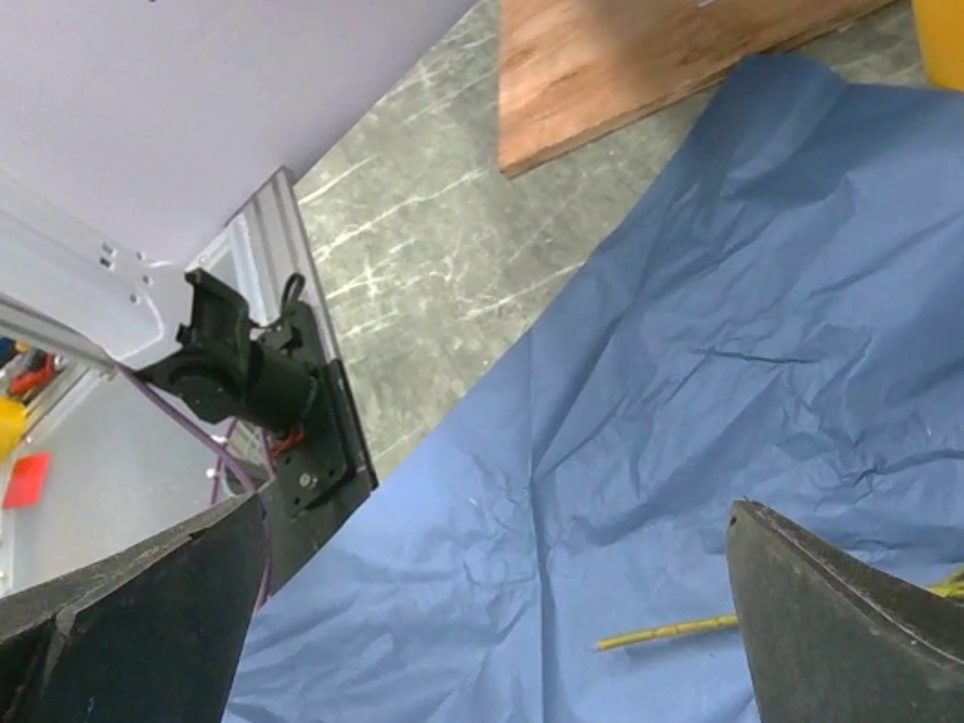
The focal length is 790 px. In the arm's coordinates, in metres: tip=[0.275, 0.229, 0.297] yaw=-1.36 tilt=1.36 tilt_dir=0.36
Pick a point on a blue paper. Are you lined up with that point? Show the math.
Blue paper: pixel (913, 329)
Spot straight below the gripper: (859, 677)
Offset right in the image ≈ 0.057 m
Offset up in the image ≈ 0.151 m
Image right, in the arm's axes = (cos(yaw), sin(yaw)) = (cos(-1.36), sin(-1.36)) = (0.209, -0.978)
Image up, in the arm's axes = (-sin(yaw), cos(yaw)) = (0.978, 0.209)
Move = offset right × image right + offset up × image up = 0.057 × (0.209, -0.978) + 0.151 × (0.978, 0.209) = (0.160, -0.024) m
New position = tip + move = (0.275, 0.229) + (0.160, -0.024) = (0.435, 0.205) m
Distance to move = √(0.160² + (-0.024)²) = 0.162 m
Lined up (within 0.02 m)? 0.162 ≥ 0.02, so no
